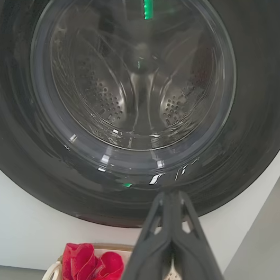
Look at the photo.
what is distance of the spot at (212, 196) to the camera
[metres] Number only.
0.439
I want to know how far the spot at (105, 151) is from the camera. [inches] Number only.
18.5
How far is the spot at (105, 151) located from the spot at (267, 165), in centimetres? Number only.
28.5
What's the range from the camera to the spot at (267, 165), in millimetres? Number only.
409
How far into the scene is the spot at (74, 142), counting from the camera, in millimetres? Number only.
464
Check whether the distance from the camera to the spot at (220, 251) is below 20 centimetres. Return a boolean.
false
